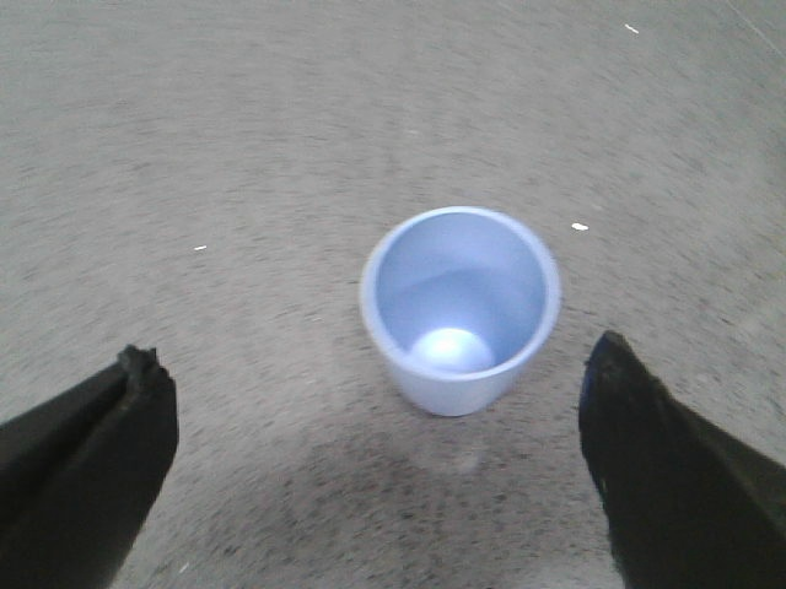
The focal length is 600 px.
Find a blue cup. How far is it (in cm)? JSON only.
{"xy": [459, 285], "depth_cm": 31.1}
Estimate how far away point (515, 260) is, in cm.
27.2
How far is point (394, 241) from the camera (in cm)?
26.3
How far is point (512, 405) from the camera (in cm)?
32.8
